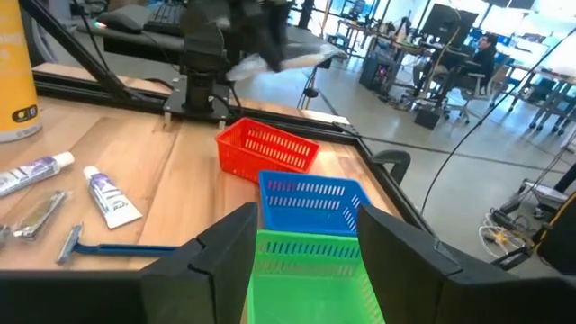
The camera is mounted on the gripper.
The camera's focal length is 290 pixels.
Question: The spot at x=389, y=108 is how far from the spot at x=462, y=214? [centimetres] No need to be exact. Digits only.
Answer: 233

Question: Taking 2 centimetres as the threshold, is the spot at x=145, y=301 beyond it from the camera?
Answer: Yep

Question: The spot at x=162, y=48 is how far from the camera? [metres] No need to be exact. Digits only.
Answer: 0.82

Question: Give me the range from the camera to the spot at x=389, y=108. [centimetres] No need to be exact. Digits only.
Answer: 421

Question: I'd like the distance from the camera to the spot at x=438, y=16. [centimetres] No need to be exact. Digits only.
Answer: 385

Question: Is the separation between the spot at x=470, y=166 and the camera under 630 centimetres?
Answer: Yep

